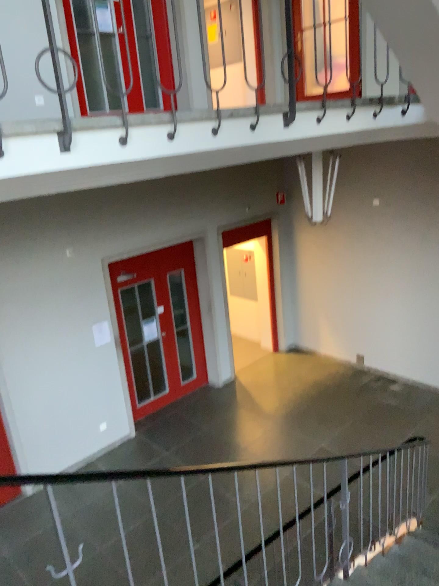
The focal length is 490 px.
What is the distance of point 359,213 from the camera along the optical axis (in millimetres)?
4887

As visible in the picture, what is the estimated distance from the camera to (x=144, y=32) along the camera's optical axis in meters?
2.22

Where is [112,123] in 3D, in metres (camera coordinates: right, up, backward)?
(-0.49, 0.75, -2.27)

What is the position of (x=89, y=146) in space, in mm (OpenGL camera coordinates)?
(-589, 637, -2230)

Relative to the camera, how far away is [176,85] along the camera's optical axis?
241 centimetres

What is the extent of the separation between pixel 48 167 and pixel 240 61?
120cm

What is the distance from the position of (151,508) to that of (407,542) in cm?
282

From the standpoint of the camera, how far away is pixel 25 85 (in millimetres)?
1930

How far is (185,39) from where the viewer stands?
2.36 m

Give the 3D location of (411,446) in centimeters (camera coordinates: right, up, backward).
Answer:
(160, -132, -405)

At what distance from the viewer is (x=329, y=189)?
4812 mm

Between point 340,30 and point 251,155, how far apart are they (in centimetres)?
102

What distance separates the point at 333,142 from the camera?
3389 mm

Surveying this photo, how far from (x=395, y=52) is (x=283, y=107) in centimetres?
69

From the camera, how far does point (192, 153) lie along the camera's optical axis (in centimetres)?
256

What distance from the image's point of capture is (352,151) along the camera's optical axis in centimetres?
460

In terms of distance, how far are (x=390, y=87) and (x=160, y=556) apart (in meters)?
3.37
